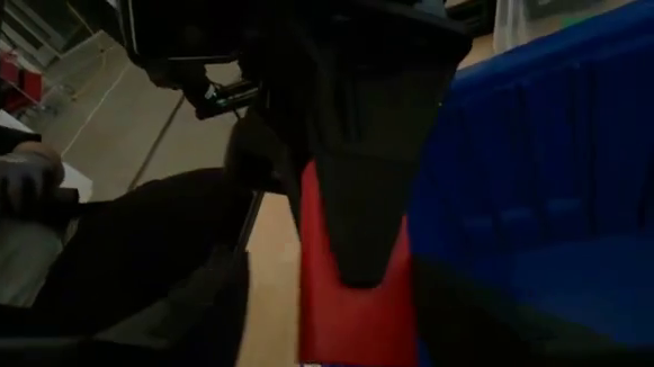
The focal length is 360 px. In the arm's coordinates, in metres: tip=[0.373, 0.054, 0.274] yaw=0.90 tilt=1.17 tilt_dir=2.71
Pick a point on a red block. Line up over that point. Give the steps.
Red block: at (356, 315)
Going straight down, the gripper lands at: (333, 265)
Gap right in the image ≈ 0.006 m
Gap up in the image ≈ -0.017 m
Image right, in the arm's axes = (cos(yaw), sin(yaw)) = (cos(0.90), sin(0.90)) = (0.622, 0.783)
Image up, in the arm's axes = (-sin(yaw), cos(yaw)) = (-0.783, 0.622)
Move = gap right × image right + gap up × image up = 0.006 × (0.622, 0.783) + (-0.017) × (-0.783, 0.622) = (0.017, -0.006) m
New position = tip + move = (0.373, 0.054) + (0.017, -0.006) = (0.390, 0.048) m
Length of the move = √(0.017² + (-0.006)²) = 0.018 m
Already lined up (within 0.02 m)? 0.018 < 0.02, so yes
